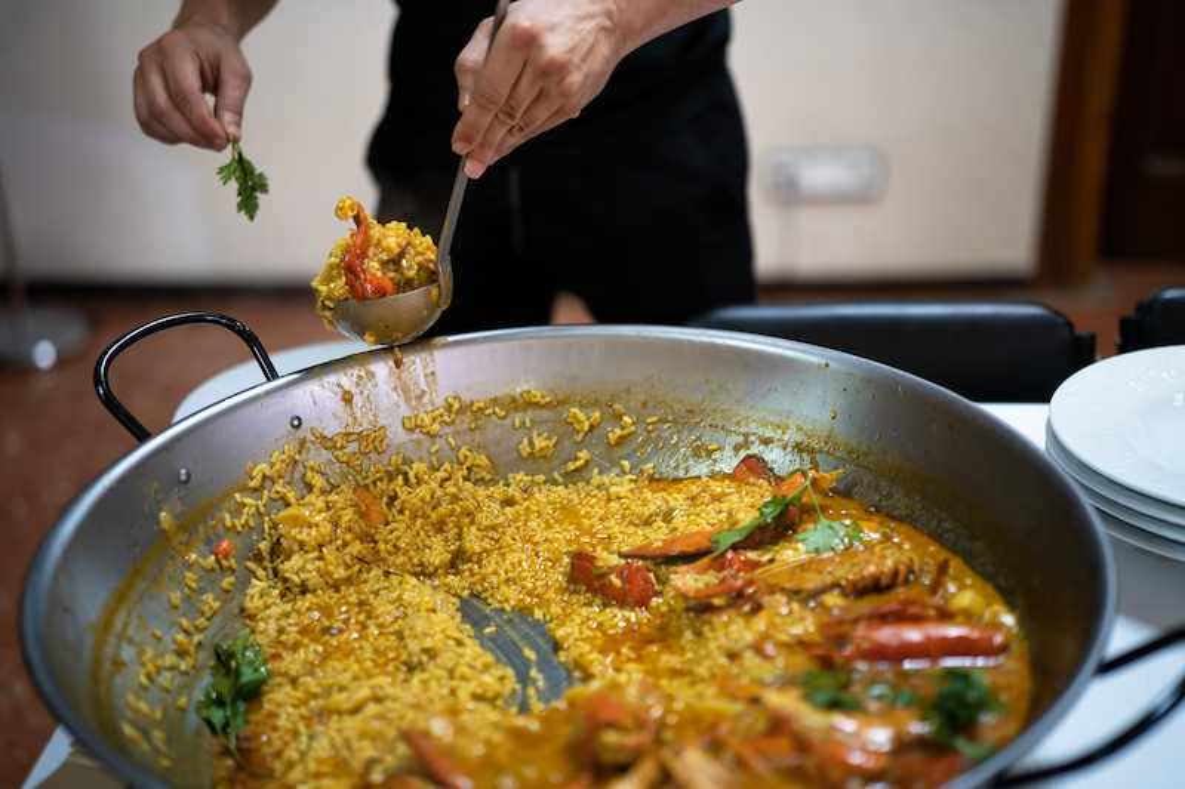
**Question:** Looking at the red crab leg @ (923, 641), how wide is it (inches)? Return JSON.
**Answer:** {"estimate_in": 0.9}

**Question:** In the actual world, the black chair @ (933, 341) is how far from the red crab leg @ (923, 641) (inches)? Return JSON.
**Answer:** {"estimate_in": 18.6}

**Question:** What's the real length of the cilantro leaf @ (233, 692), longest dimension (inches)? Return JSON.
**Answer:** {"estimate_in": 3.3}

**Question:** From the camera, how far is the black chair @ (933, 341) (inches)? Return JSON.
**Answer:** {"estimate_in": 45.6}

**Question:** Give me a length estimate for the red crab leg @ (923, 641). Report lengths in inches. Return JSON.
**Answer:** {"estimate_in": 4.1}

